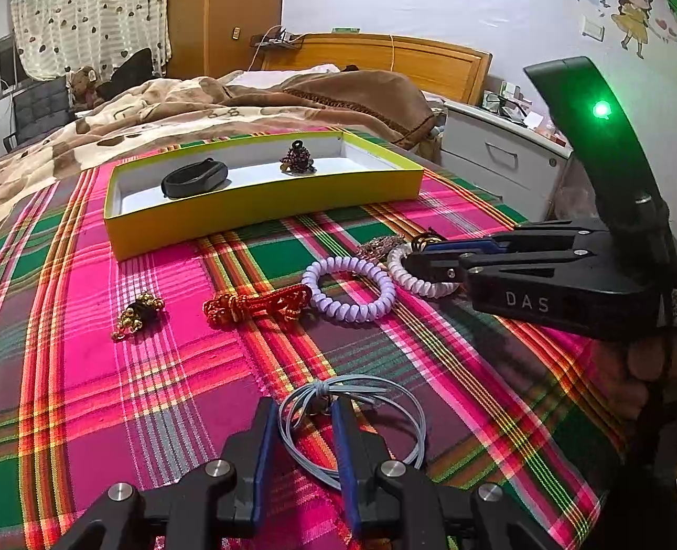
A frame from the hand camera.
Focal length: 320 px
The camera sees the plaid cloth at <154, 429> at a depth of 4.1 in.
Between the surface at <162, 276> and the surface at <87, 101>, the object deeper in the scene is the surface at <87, 101>.
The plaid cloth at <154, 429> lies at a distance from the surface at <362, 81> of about 43.5 in.
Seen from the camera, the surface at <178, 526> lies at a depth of 1.8 in.
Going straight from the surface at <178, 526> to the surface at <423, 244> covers 8.6 in.
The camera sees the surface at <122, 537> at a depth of 1.5 in.
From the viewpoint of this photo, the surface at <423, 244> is 8.9 in away.
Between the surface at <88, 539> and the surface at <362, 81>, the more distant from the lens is the surface at <362, 81>.
